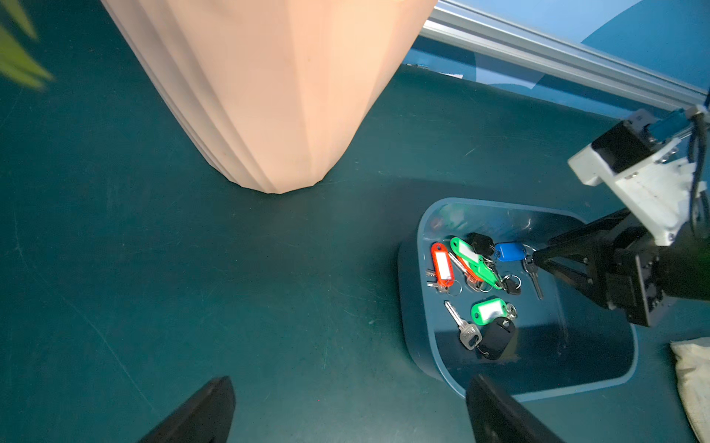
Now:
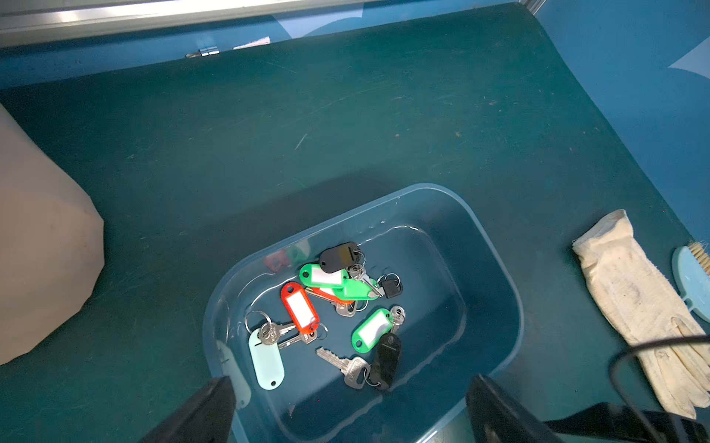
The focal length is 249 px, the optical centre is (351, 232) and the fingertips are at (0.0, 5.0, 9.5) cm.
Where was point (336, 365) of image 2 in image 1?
[456, 321]
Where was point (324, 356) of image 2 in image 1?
[449, 309]
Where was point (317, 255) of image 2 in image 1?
[466, 234]
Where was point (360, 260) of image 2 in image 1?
[493, 254]
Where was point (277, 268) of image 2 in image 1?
[435, 226]
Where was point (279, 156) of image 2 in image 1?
[452, 154]
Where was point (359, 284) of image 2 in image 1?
[489, 271]
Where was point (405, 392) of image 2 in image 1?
[504, 372]
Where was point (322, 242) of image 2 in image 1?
[472, 225]
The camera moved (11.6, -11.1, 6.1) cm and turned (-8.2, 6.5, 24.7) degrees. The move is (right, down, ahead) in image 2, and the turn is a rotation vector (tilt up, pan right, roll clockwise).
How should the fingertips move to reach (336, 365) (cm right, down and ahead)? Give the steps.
In image 1: (456, 321)
Lens distortion: small
With the camera's turn undone = (456, 321) rotated by (8.2, -6.5, -24.7) degrees = (441, 239)
Disparity in y = 239 − 365 = -126 px
Pixels from centre = 239 − 232 = 7 px
Depth = (focal length × move down − pixels from centre × move ahead) / disparity = (249 × (-11.1) − 7 × 6.1) / (-126) = (-2763.9 − 42.7) / (-126) = -2806.6 / (-126) = 22.3 cm
Right of the camera ≈ -1.3 cm
Down from the camera ≈ 11.3 cm
Offset = (right, down, depth) − fingertips = (-1.3, 11.3, 22.3) − (0.0, 5.0, 9.5) = (-1.3, 6.3, 12.8) cm
Between the fingers? no
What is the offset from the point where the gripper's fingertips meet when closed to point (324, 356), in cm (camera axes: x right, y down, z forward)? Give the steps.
In image 1: (449, 309)
Lens distortion: small
With the camera's turn undone = (449, 309) rotated by (8.2, -6.5, -24.7) degrees = (431, 231)
Disparity in y = 231 − 356 = -125 px
Pixels from centre = 231 − 232 = -1 px
Depth = (focal length × move down − pixels from centre × move ahead) / disparity = (249 × (-11.1) − (-1) × 6.1) / (-125) = (-2763.9 − (-6.1)) / (-125) = -2757.8 / (-125) = 22.1 cm
Right of the camera ≈ -2.4 cm
Down from the camera ≈ 10.3 cm
Offset = (right, down, depth) − fingertips = (-2.4, 10.3, 22.1) − (0.0, 5.0, 9.5) = (-2.4, 5.3, 12.6) cm
Between the fingers? no
